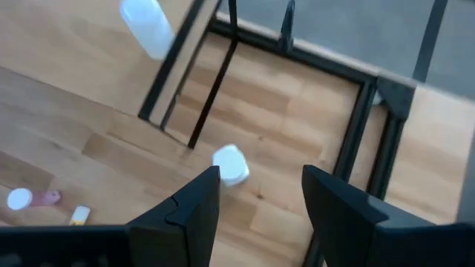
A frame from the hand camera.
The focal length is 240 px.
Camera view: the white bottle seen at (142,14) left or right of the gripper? left
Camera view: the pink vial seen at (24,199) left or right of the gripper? left
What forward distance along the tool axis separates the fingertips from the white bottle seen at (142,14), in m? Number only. 0.123
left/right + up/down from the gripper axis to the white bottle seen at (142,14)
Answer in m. left 0.093; up 0.079
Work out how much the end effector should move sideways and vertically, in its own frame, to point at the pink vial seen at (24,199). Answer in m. left 0.291; down 0.130
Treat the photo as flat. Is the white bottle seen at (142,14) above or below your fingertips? above
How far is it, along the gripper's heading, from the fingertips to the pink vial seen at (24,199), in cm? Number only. 16.0
